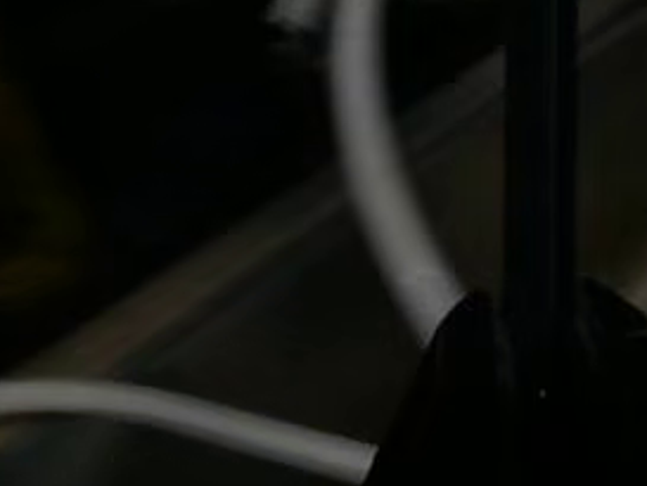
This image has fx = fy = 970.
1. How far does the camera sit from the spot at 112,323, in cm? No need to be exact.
41 cm
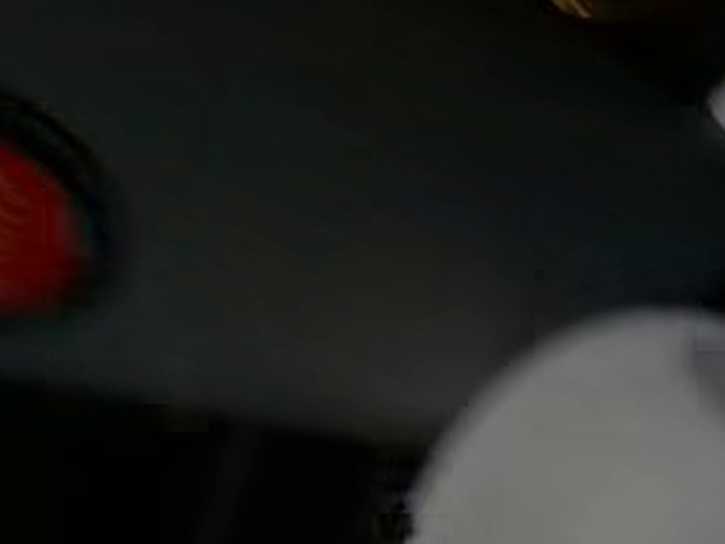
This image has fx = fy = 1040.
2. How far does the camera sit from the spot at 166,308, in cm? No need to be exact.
20 cm
